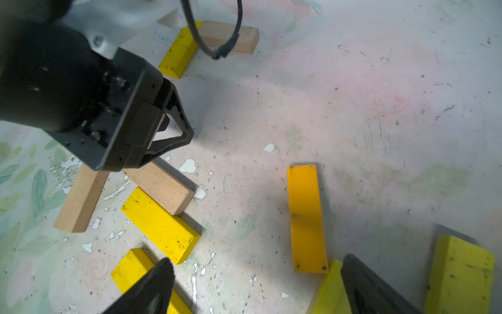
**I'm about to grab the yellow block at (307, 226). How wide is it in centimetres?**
~2.9 cm

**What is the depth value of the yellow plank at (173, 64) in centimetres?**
~25.2 cm

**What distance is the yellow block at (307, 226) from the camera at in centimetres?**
~16.1 cm

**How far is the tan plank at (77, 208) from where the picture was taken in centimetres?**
~21.0 cm

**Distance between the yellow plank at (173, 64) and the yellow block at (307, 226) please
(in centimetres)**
~26.2 cm

